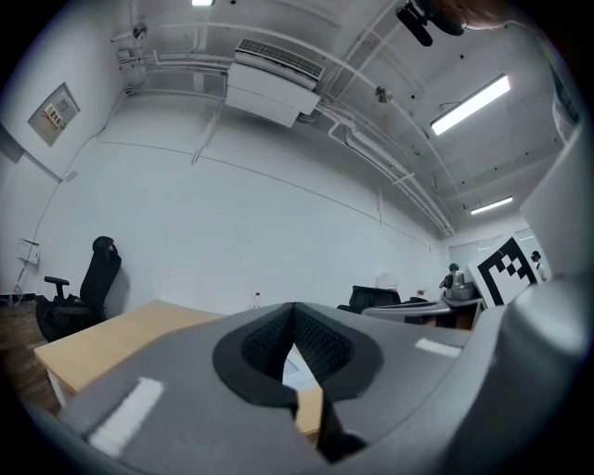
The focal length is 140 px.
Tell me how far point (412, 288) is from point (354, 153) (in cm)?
294.3

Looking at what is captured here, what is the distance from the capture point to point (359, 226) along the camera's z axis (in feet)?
6.065

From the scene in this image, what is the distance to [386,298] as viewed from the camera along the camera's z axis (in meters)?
0.711

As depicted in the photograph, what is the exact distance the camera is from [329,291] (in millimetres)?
1438

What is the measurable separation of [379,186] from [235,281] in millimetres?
2775

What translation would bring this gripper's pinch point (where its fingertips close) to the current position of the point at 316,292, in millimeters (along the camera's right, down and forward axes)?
(209, 537, 1261)

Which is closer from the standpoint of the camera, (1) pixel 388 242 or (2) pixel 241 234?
(2) pixel 241 234

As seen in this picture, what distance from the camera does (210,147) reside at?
1203 millimetres

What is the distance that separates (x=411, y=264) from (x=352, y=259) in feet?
6.217

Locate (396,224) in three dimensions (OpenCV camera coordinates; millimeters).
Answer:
(1962, -203, 2352)

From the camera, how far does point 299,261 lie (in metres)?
1.363

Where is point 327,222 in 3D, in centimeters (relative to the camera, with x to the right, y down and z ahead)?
(37.7, -15.7, 161.2)

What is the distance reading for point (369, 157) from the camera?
1.637 metres

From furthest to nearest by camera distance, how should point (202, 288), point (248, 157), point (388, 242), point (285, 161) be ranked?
1. point (388, 242)
2. point (285, 161)
3. point (248, 157)
4. point (202, 288)

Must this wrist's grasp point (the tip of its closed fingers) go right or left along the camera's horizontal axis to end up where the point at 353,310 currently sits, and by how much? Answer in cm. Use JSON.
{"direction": "right", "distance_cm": 37.3}

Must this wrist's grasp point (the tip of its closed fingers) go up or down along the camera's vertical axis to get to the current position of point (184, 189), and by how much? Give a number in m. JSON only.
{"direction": "up", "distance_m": 0.462}

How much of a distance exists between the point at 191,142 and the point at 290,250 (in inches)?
60.73

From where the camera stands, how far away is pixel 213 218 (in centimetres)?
110.3

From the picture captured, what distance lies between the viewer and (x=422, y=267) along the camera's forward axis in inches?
105.67

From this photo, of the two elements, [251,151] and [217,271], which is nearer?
[217,271]

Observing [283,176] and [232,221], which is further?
[283,176]

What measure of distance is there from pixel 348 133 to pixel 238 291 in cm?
218.1

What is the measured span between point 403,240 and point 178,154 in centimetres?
367.8

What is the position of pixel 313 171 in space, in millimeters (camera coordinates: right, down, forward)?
(235, -830, 1701)

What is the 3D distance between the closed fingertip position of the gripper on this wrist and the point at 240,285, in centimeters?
114.7

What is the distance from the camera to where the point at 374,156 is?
164.2cm

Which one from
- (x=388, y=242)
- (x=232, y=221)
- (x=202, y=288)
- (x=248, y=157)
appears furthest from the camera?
(x=388, y=242)
